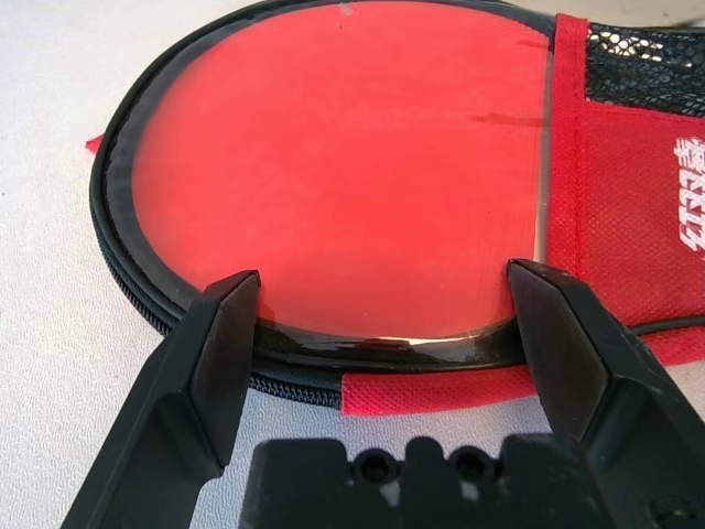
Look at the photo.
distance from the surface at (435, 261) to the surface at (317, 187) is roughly 4.4 centimetres
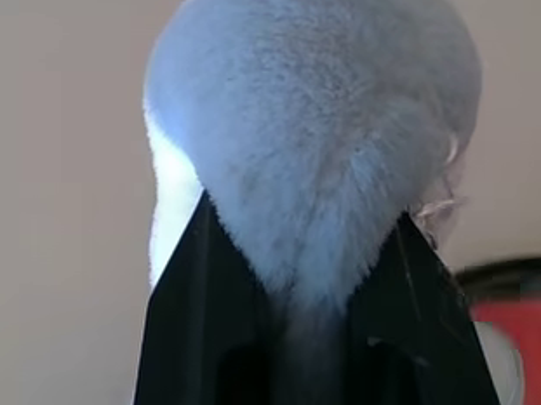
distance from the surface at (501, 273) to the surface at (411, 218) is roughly 13.2 centimetres
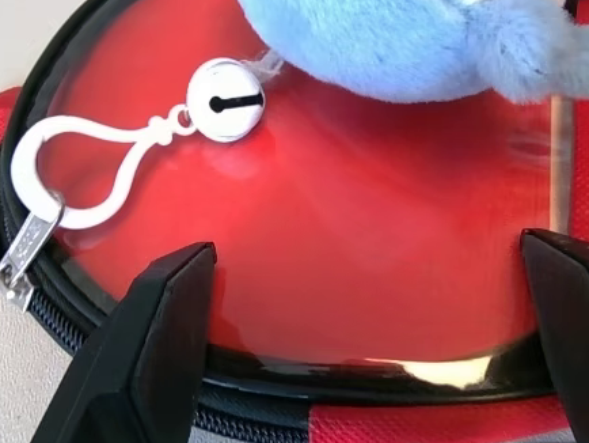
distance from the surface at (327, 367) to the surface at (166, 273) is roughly 3.8 centimetres
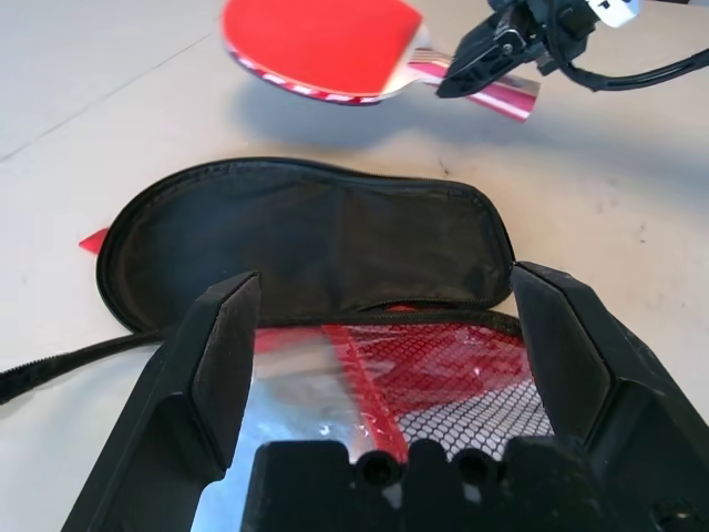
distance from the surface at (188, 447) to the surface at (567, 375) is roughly 7.8 centimetres
